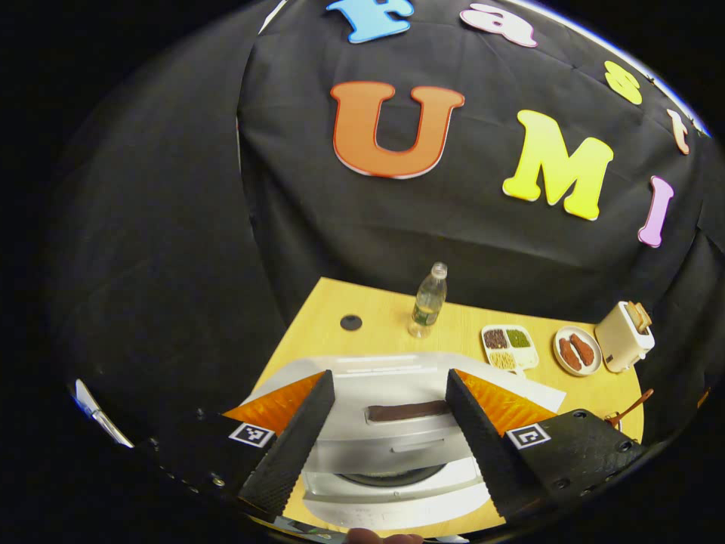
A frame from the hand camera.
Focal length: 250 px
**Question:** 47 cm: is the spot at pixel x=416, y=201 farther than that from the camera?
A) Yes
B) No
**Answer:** A) Yes

